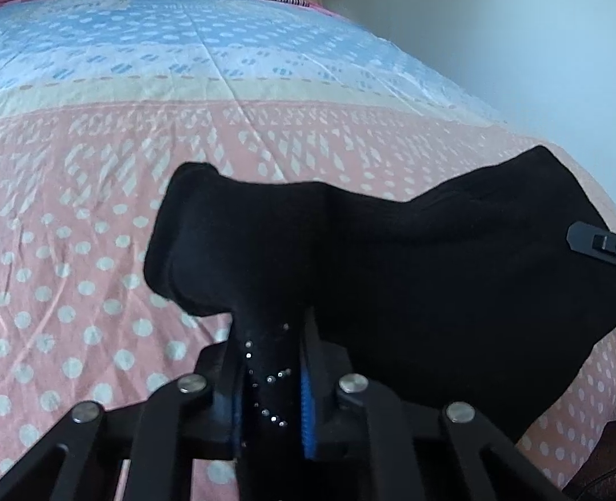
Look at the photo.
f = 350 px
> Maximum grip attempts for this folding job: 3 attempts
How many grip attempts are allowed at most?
3 attempts
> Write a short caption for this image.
Gripper holding dark fabric over a bed
> Report the depth value at the point seen at (398, 273). In centimeters, please. A rough figure will do.
16 centimetres
> The surface at (404, 334) and the surface at (268, 174): how much farther off is the second one (centimeters)? A rough figure will do.
11 centimetres
> Which one is deeper in the image, the surface at (75, 349) or the surface at (367, 187)?
the surface at (367, 187)
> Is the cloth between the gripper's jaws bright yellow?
No, it's black.
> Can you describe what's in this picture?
A dark gripper pinches a black piece of cloth with small shiny dots above a pink, cream and blue patterned bed cover, while part of another grey tool or gripper shows at the right edge.
> Compared with the surface at (528, 240), is the surface at (411, 432) closer to the camera? Answer yes or no.
yes
